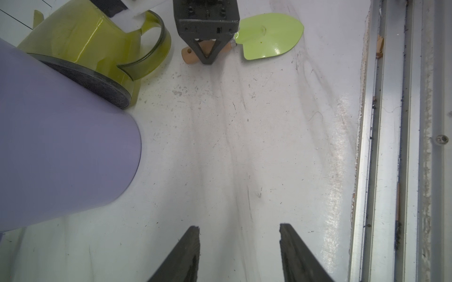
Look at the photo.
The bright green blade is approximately 0.07 meters in width.
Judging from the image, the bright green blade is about 0.10 meters long.
